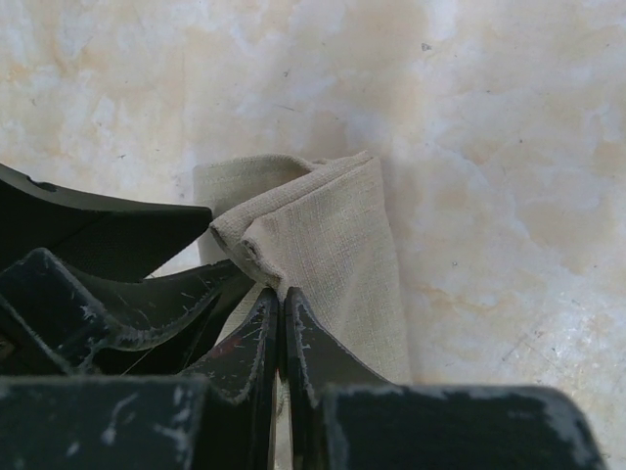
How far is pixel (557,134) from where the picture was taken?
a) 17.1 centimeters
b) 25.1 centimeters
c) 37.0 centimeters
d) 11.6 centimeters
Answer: a
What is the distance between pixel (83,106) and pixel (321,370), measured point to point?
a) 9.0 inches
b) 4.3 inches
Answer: a
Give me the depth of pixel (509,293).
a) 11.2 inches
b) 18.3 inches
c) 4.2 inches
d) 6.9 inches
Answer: d
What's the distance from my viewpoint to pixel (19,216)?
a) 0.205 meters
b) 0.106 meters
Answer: b
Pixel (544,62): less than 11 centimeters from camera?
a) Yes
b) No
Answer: b
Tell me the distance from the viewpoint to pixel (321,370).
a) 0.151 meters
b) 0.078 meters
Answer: b
